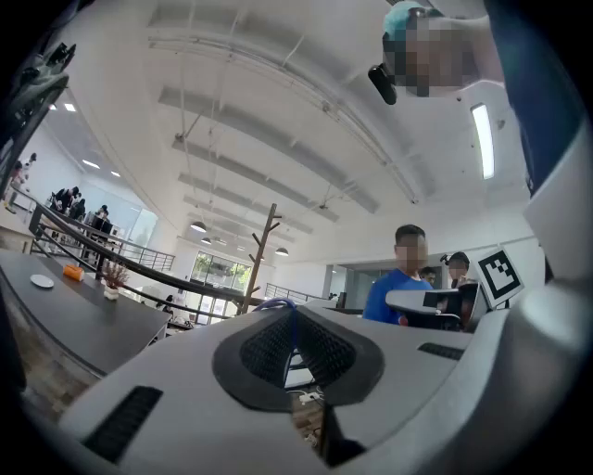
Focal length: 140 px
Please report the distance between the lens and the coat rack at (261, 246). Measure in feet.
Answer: ~2.6 feet
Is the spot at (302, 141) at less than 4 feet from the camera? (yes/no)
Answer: no
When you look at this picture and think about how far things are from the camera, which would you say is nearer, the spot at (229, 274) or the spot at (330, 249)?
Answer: the spot at (330, 249)
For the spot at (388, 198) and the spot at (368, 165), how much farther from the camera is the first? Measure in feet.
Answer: ~1.9 feet
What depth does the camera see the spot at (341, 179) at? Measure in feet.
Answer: ~9.4 feet
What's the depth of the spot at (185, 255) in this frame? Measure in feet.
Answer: ~16.3 feet
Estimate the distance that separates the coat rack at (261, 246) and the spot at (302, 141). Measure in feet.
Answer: ~7.4 feet
